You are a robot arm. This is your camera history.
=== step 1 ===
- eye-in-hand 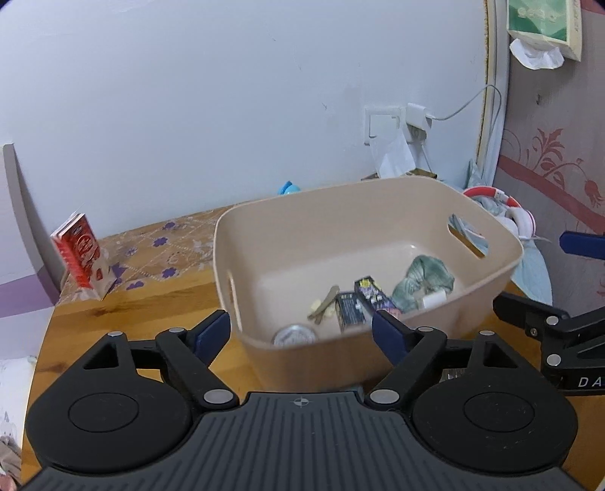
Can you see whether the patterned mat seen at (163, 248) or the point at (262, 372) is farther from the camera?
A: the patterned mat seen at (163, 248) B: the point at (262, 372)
A: the patterned mat seen at (163, 248)

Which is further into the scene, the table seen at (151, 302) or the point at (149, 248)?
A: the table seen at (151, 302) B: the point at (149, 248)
B: the point at (149, 248)

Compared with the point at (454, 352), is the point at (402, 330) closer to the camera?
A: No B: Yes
A: No

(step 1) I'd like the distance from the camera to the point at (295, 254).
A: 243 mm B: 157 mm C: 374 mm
C: 374 mm

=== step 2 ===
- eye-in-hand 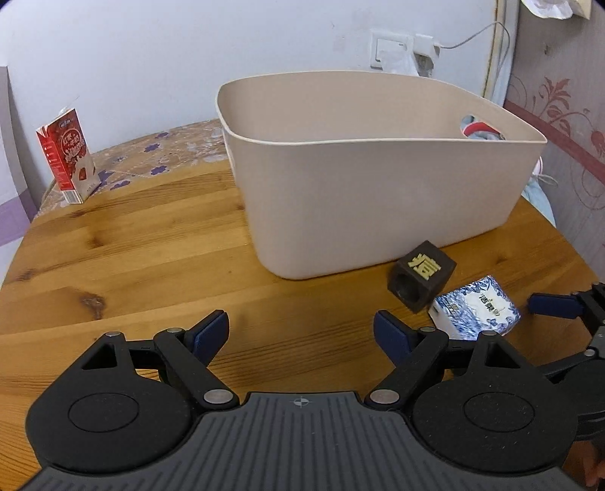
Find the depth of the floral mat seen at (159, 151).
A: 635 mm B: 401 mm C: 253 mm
B: 401 mm

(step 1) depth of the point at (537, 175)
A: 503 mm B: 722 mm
A: 503 mm

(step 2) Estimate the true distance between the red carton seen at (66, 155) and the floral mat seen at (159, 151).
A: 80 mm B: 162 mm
B: 162 mm

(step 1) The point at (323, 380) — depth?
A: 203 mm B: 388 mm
A: 203 mm

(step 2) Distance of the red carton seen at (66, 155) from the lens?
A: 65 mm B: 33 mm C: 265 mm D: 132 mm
C: 265 mm

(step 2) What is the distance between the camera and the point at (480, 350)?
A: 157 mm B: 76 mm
B: 76 mm

